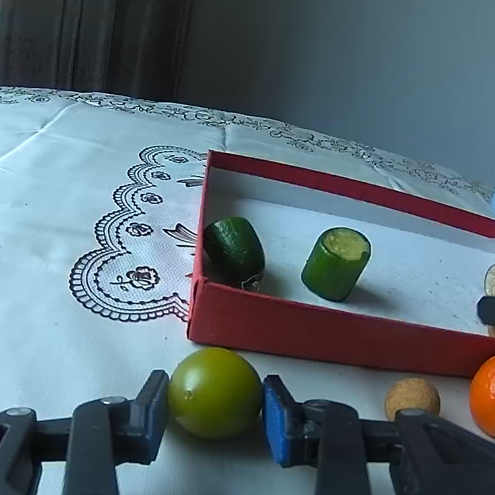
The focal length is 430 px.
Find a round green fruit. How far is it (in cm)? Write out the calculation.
Position in the image: (215, 391)
Edges: (215, 347), (215, 439)
Size in pixels = 439 - 347 = 92 px
Physical size ≈ 3.1 cm
Distance from the camera = focal length × physical size / size in pixels = 430 × 3.1 / 92 = 14.5 cm
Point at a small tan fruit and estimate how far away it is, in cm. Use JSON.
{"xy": [408, 393], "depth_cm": 17.0}
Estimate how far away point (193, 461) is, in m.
0.145
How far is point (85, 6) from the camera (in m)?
0.786
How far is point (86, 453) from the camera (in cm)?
7.7
